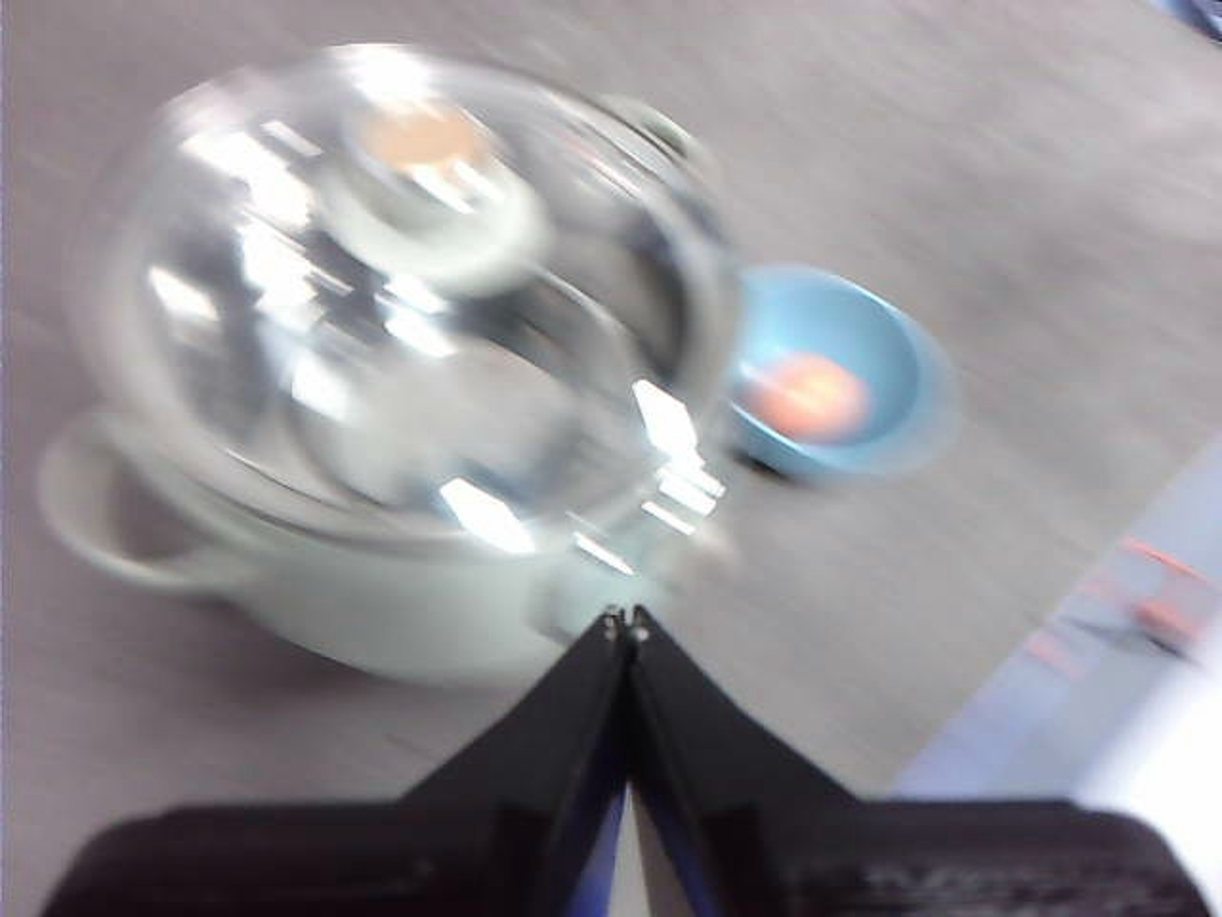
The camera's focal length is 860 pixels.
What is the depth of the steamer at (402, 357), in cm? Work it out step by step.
Actual size ≈ 26.5 cm
Endpoints: (337, 659), (467, 62)
Apparent size = √((467 − 337)² + (659 − 62)²) = 611 px
Depth = focal length × actual size ÷ apparent size = 860 × 26.5 ÷ 611 = 37.3 cm
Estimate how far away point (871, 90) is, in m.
0.666
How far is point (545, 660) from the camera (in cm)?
38.7
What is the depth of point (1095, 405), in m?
0.523
